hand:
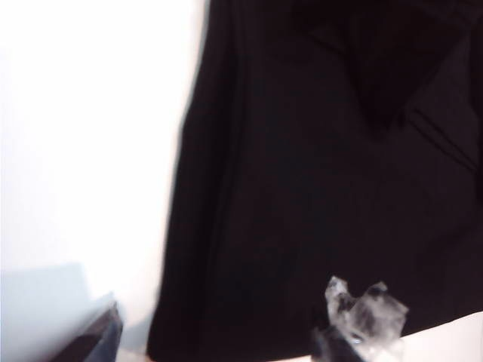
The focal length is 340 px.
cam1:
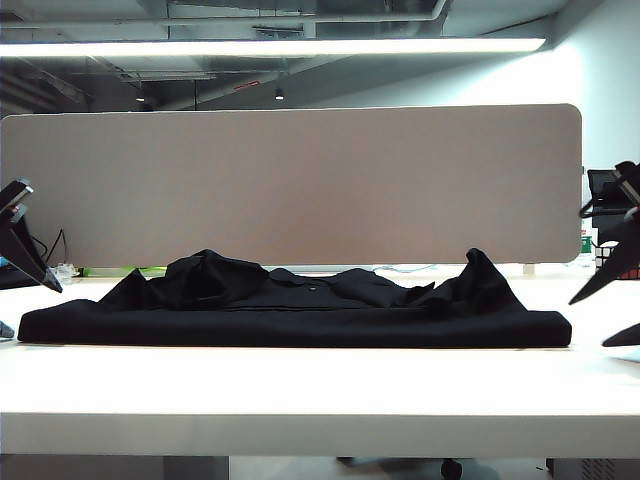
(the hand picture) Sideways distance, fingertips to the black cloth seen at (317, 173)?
43 mm right
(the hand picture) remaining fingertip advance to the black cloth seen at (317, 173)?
86 mm
